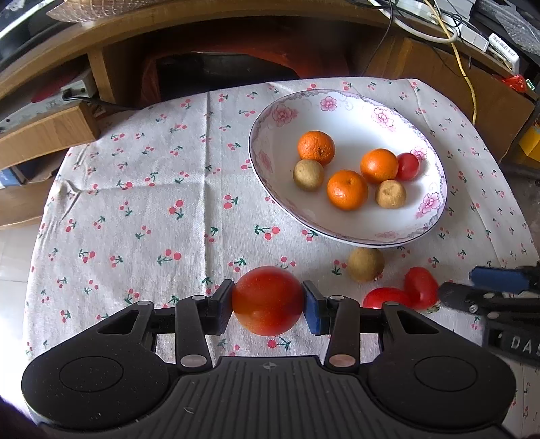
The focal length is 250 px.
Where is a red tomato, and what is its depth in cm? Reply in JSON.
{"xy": [267, 296], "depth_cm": 12.3}
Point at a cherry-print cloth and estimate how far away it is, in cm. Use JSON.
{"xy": [158, 211], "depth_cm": 20.1}
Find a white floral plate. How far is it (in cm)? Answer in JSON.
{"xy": [358, 124], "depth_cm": 24.9}
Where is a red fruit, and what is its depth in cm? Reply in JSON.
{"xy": [377, 296], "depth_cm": 15.5}
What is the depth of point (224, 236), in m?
0.194
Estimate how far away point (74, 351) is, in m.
0.052
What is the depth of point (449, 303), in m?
0.144
